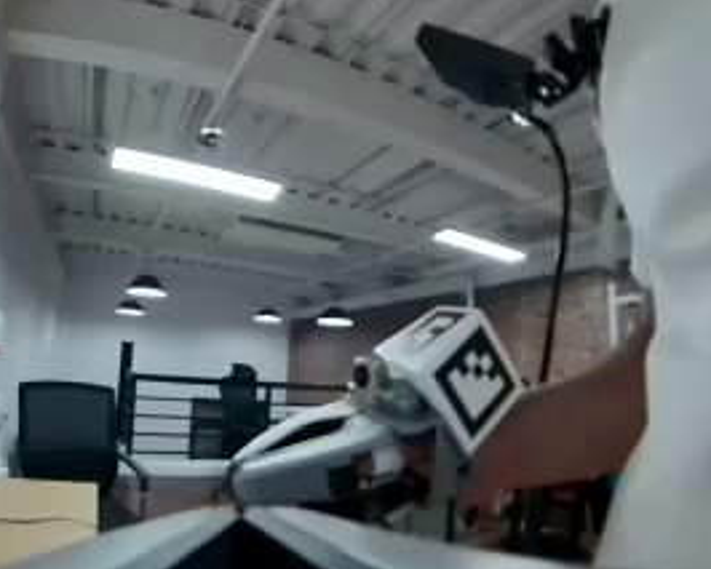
The distance from the camera to the point at column 306, row 108 is 214 cm.
Comparing the point at column 60, row 281 and the point at column 423, row 84, the more distant object is the point at column 60, row 281.
From the viewpoint, the point at column 370, row 247 is farther than the point at column 177, row 126 by approximately 199 cm.
Checking the point at column 517, row 36 against the point at column 92, row 399, the one with less depth is the point at column 92, row 399.
distance from the point at column 92, row 399 to the point at column 370, row 247 is roughly 363 cm
The distance separating the point at column 177, row 126 and the point at column 423, row 84 is roughly 173 cm.
